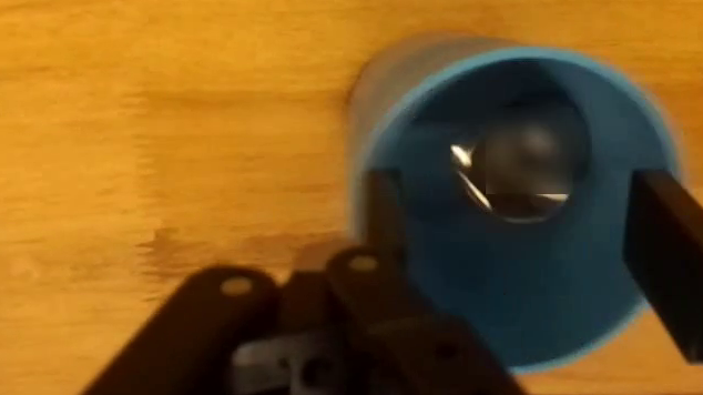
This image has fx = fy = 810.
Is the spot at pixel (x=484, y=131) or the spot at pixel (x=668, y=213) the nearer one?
The spot at pixel (x=668, y=213)
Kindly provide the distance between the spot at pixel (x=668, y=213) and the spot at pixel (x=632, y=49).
4.7 inches
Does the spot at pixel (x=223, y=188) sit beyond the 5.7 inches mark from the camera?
Yes
